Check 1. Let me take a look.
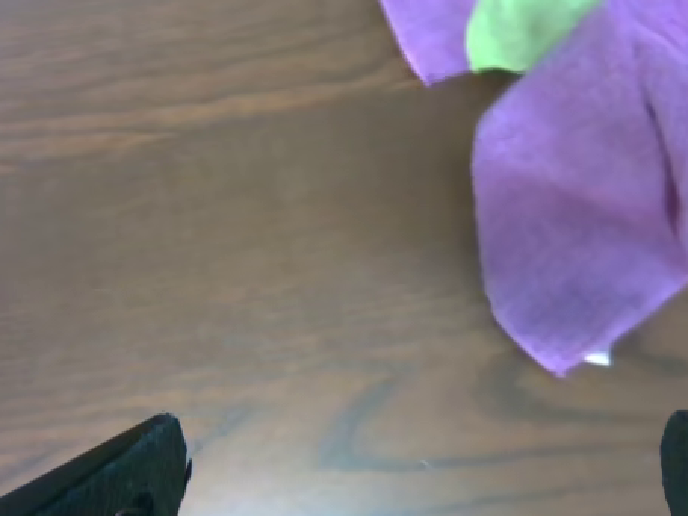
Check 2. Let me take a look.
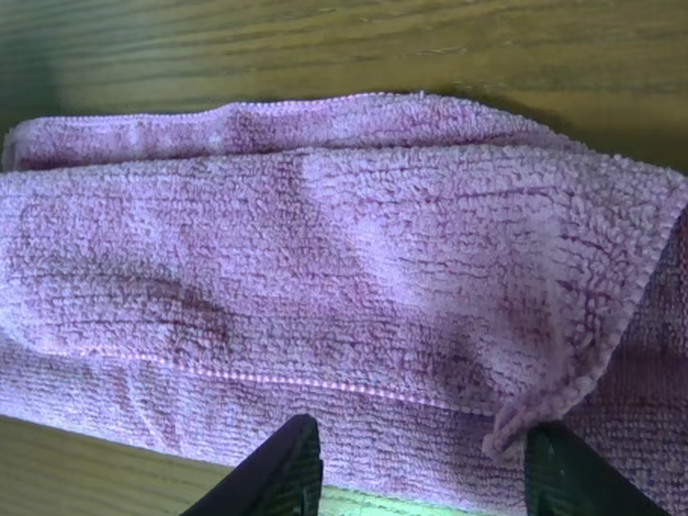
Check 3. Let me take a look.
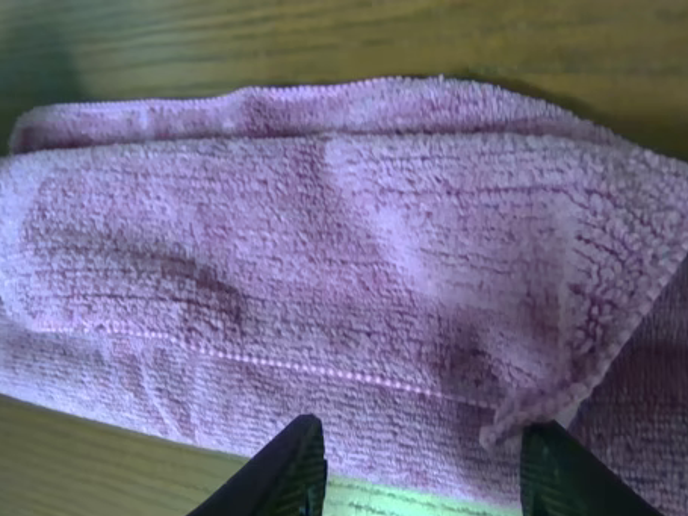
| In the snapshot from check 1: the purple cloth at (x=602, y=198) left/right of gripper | right |
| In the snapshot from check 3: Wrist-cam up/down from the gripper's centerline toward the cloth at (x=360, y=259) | up |
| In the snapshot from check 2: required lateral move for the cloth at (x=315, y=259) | left |
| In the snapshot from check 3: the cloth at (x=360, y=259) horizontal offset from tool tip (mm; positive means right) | -15 |
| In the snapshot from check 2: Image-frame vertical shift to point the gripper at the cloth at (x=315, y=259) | up |
